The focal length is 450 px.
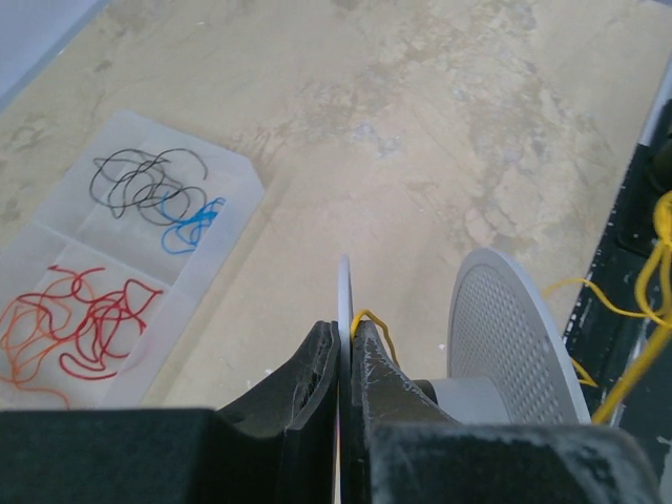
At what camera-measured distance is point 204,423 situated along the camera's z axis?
3.5 cm

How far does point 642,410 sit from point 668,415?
0.02 m

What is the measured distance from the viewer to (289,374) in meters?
0.10

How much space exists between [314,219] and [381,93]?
0.18 metres

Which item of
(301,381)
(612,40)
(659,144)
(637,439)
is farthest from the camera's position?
(612,40)

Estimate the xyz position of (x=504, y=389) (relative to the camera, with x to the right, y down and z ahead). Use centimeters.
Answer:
(6.4, 5.2, 16.5)

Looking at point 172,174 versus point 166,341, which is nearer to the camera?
point 166,341

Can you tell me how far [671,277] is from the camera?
16.04 inches

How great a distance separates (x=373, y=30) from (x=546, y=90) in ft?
0.75

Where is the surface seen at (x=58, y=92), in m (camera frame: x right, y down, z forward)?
(-0.347, -0.200, 0.593)

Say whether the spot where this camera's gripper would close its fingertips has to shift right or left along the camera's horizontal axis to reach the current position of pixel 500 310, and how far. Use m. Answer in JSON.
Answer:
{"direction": "right", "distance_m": 0.058}

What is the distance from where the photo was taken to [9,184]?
0.55 meters

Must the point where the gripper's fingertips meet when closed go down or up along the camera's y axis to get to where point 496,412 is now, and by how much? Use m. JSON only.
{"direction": "down", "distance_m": 0.035}

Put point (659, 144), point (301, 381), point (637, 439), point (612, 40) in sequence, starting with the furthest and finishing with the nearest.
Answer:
1. point (612, 40)
2. point (659, 144)
3. point (637, 439)
4. point (301, 381)

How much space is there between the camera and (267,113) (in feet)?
1.78

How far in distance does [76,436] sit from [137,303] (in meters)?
0.47

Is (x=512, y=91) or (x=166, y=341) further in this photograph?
(x=512, y=91)

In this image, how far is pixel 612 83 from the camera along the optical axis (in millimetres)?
505

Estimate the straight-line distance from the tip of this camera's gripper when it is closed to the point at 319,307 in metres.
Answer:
0.30

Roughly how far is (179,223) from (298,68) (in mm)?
241

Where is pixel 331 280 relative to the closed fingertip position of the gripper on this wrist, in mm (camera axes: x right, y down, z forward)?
(-8, 3, 309)

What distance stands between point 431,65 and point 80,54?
0.46m

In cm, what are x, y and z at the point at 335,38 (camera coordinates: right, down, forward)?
(0.0, -27.2, 57.7)

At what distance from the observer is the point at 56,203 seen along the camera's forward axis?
1.548 ft

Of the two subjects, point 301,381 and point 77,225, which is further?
point 77,225

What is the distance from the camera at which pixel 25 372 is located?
0.45 metres

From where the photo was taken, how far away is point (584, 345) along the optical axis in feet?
1.31
